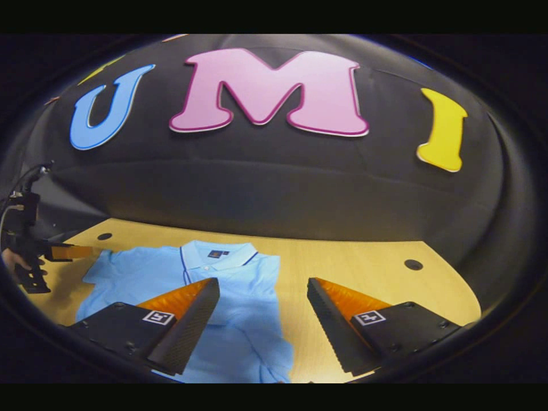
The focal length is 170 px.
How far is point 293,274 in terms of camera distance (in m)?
0.310

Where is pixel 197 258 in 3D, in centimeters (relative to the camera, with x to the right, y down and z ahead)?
(-15.8, 12.4, 31.8)

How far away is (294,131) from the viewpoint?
281mm

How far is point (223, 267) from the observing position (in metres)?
0.302

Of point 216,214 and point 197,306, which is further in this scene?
point 216,214

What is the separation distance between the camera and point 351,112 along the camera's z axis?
0.793 feet

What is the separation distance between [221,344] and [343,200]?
39.0 centimetres

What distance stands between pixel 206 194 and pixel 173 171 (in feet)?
0.336

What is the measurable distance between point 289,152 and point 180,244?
350 mm

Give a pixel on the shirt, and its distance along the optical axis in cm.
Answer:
(234,319), 18.9 cm

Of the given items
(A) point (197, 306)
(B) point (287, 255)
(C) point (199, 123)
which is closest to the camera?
(A) point (197, 306)

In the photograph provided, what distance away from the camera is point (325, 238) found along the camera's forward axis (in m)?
0.451

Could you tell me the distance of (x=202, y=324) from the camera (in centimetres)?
8.0

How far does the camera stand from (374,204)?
37.1cm

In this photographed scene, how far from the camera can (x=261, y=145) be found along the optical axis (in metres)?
0.301

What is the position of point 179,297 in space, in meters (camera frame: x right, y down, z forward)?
(-0.066, 0.073, 0.090)

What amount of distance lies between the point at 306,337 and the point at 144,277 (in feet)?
1.012

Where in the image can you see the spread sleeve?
(105, 274)

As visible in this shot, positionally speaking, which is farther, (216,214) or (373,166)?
(216,214)
